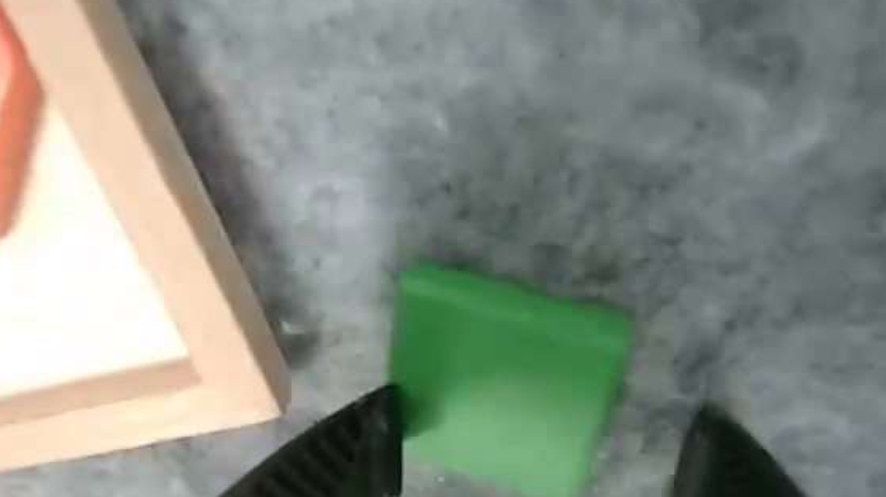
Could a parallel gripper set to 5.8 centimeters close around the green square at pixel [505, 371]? Yes
